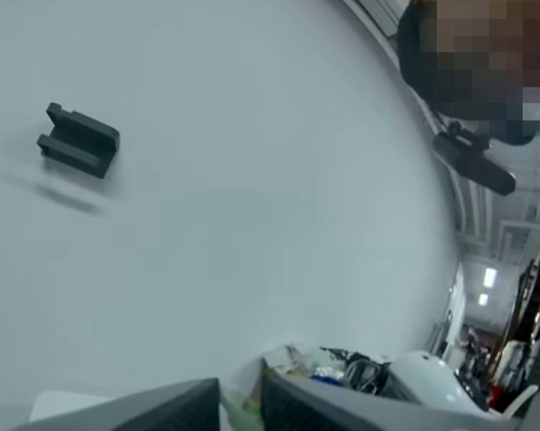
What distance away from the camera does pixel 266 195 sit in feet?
2.40

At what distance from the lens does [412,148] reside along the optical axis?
4.761 feet

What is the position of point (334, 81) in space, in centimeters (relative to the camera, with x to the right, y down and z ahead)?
(29.9, -61.0, 96.9)

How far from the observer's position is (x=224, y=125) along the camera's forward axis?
654 millimetres

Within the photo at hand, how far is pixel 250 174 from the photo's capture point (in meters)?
0.70

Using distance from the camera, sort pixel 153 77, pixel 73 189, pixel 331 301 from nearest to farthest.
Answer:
pixel 73 189
pixel 153 77
pixel 331 301

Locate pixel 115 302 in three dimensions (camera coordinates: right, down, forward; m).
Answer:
(-0.401, 0.212, 0.447)

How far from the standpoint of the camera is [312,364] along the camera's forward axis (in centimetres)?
68.1

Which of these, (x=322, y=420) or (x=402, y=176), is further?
(x=402, y=176)

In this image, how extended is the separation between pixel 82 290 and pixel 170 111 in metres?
0.54

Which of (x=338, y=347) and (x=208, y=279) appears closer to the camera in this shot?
(x=208, y=279)

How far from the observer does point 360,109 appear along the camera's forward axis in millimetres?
1075

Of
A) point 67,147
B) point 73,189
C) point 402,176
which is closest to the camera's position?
point 67,147

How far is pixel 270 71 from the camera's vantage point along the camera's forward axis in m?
0.77

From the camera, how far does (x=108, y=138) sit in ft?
1.33

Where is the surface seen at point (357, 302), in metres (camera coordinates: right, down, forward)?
(0.463, 0.425, 1.043)

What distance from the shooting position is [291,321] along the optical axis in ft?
2.58

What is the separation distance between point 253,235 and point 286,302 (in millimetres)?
293

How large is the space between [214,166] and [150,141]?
188 mm

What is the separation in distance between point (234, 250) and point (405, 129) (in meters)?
1.43

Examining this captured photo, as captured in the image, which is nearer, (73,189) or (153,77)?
(73,189)

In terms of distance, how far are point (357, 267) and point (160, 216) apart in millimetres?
903

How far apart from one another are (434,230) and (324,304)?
1.47 meters
